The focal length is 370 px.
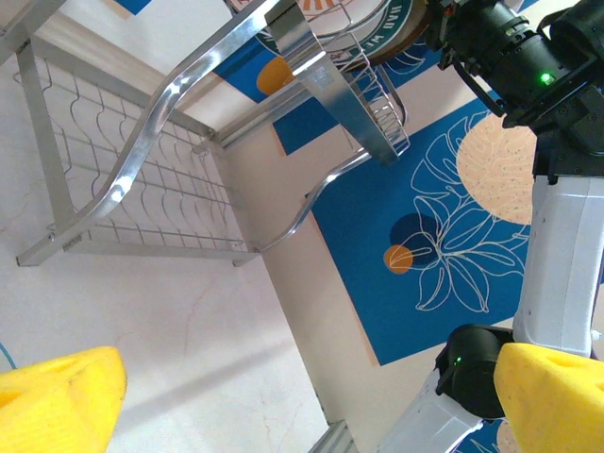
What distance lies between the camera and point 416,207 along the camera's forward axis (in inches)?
30.82

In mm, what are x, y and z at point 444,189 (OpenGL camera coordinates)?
(294, 76, -764)

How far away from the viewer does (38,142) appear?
412 mm

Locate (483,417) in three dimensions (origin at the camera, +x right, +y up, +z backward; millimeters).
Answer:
(182, -192, -369)

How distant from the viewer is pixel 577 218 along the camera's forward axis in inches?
13.40

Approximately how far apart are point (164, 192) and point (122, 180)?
0.252 m

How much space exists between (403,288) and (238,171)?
0.503 m

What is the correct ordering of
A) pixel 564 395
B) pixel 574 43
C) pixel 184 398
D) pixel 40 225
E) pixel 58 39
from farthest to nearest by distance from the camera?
pixel 58 39, pixel 184 398, pixel 40 225, pixel 574 43, pixel 564 395

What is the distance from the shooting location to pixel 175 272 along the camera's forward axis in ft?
1.855

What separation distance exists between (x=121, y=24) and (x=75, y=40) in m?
0.072

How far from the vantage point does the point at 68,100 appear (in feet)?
1.609

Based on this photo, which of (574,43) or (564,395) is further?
(574,43)

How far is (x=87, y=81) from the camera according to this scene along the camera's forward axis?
53.7cm

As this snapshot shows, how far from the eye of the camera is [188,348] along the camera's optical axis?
51.6cm

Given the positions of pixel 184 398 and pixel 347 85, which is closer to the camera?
pixel 347 85

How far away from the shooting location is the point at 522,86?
0.334m

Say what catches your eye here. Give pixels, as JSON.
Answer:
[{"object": "rack", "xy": [142, 160]}]

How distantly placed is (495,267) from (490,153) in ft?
0.741
